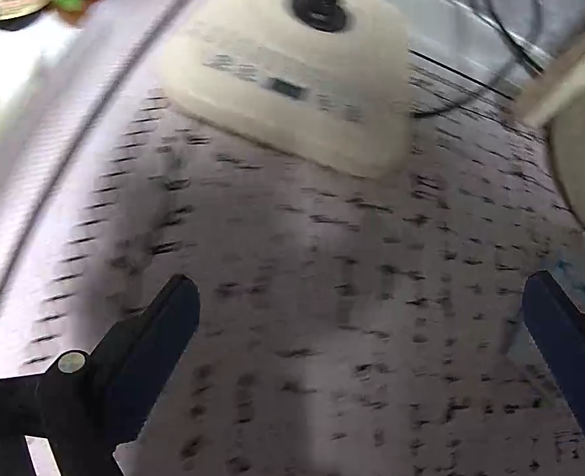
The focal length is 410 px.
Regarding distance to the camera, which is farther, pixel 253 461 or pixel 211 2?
pixel 211 2

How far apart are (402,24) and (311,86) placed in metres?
0.16

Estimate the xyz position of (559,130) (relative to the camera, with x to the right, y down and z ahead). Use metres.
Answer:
(0.268, -0.100, 0.338)

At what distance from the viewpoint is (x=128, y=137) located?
223 mm

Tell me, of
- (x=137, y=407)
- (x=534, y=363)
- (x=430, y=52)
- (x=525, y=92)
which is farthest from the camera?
(x=430, y=52)

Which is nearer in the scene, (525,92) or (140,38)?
(140,38)

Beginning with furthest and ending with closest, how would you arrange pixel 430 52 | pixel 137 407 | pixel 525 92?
1. pixel 430 52
2. pixel 525 92
3. pixel 137 407

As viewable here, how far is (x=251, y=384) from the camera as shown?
18.2 centimetres

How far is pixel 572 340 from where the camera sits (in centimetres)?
7.9

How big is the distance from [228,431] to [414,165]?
0.22 meters

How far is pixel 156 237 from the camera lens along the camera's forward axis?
0.20 metres

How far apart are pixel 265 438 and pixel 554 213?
11.83 inches

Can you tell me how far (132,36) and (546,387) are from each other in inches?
14.49

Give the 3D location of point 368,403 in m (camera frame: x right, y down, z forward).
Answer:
(0.035, 0.084, 0.192)

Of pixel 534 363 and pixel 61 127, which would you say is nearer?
pixel 61 127

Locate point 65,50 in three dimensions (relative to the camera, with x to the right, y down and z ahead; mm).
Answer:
(-132, -95, 186)

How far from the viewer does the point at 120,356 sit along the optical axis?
0.08 metres

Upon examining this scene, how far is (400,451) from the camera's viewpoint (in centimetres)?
18.2

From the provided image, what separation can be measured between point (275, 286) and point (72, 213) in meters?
0.11

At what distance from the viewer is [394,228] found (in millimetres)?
250

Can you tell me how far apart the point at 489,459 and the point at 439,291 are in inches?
4.32

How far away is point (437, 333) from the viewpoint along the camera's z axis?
222 millimetres

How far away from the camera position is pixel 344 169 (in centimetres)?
24.1
